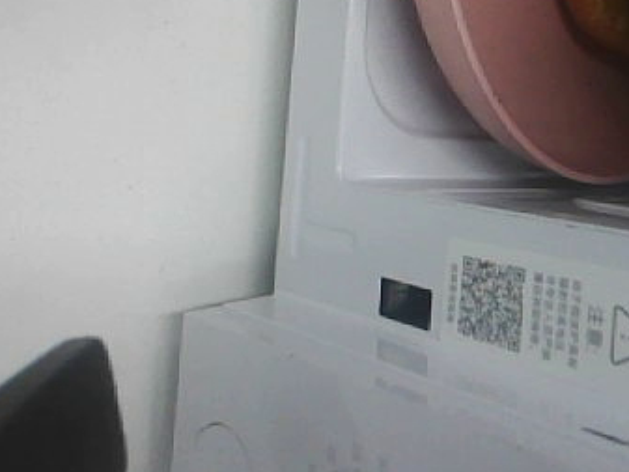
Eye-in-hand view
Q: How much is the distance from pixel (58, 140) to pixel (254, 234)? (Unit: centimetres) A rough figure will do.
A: 8 centimetres
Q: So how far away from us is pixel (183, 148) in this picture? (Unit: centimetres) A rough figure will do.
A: 31 centimetres
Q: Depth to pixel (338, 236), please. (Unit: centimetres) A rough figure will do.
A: 29 centimetres
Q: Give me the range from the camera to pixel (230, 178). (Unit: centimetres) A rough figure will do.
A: 32 centimetres
